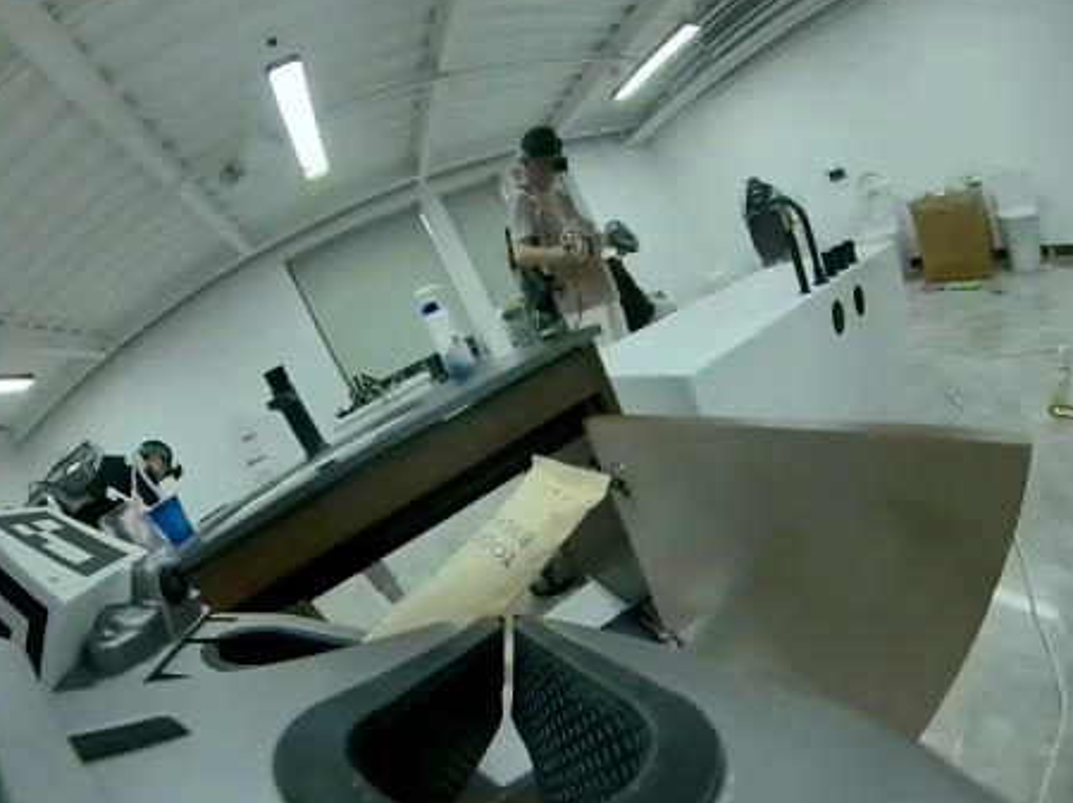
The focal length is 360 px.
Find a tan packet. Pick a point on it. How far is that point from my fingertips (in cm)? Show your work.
Where the fingertips would meet: at (486, 611), depth ~ 10.7 cm
Tan packet: at (497, 563), depth ~ 14.9 cm
Ahead = object depth - fingertip depth = 14.9 - 10.7 = 4.2 cm
Right of the fingertips ~ 0.2 cm
Down from the fingertips ~ -0.1 cm
Total distance = sqrt(ahead**2 + right**2 + down**2) = sqrt(4.2**2 + 0.2**2 + (-0.1)**2) = 4.2 cm
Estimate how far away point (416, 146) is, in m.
2.870
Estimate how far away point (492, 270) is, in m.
3.945
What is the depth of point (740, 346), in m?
0.726
